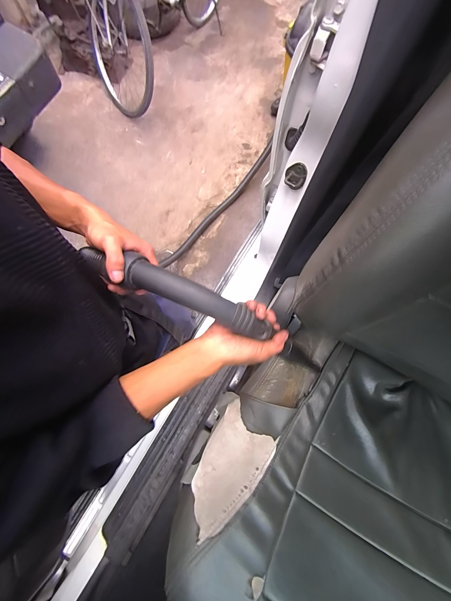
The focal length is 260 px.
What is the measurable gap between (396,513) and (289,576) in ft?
0.636

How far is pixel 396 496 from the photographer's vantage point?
41.7 centimetres

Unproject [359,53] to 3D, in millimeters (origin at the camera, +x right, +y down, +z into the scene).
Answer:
(155, -286, 300)

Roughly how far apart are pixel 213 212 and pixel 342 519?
155.3cm

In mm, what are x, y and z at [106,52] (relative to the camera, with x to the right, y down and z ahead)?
(-854, -1778, 1862)

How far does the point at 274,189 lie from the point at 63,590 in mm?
1116

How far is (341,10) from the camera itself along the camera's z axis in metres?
0.347

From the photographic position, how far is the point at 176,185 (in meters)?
1.723

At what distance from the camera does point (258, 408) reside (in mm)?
430

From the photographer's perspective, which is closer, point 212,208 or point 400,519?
point 400,519

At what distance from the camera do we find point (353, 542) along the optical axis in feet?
1.237

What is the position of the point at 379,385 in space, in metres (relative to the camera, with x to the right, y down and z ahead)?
(0.286, 0.157, 0.480)

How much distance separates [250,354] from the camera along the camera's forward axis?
0.320 metres

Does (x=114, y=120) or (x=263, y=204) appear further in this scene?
(x=114, y=120)

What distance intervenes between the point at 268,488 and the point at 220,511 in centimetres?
7.6

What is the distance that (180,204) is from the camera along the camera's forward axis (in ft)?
5.561

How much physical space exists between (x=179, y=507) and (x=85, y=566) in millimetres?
533

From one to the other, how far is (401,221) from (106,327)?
332 millimetres

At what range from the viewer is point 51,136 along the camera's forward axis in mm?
1827

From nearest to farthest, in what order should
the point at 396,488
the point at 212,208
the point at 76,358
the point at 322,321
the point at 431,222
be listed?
the point at 431,222, the point at 76,358, the point at 322,321, the point at 396,488, the point at 212,208

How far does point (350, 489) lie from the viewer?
16.19 inches

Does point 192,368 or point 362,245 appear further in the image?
point 192,368

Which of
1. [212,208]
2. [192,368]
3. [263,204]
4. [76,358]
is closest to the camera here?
[76,358]
